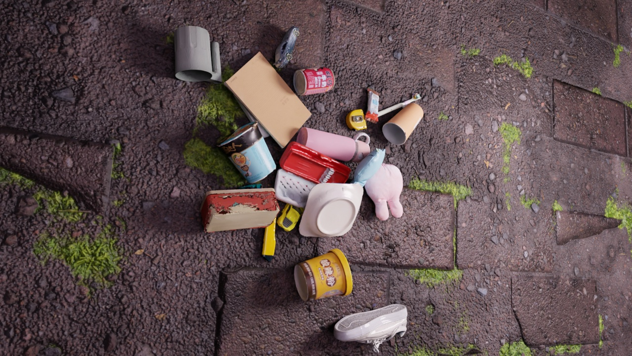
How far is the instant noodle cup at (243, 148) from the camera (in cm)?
107.3
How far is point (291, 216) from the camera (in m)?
1.130
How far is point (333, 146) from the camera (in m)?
1.165
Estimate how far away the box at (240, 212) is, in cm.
103.8
